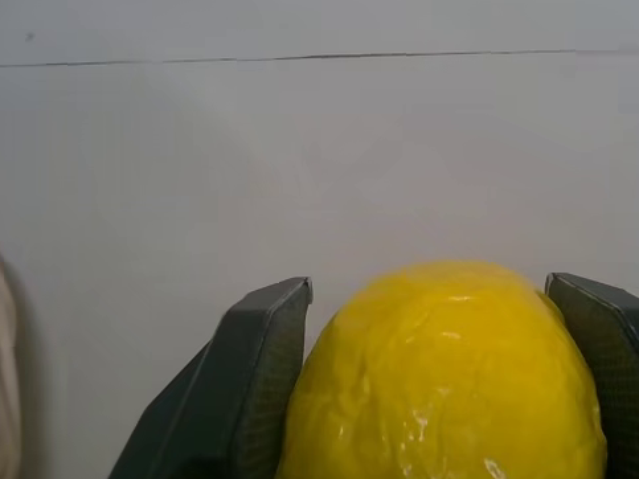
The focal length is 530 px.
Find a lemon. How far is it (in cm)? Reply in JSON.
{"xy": [446, 443], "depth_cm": 6.1}
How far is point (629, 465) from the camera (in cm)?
6.6
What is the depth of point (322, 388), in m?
0.069
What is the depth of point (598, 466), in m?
0.067
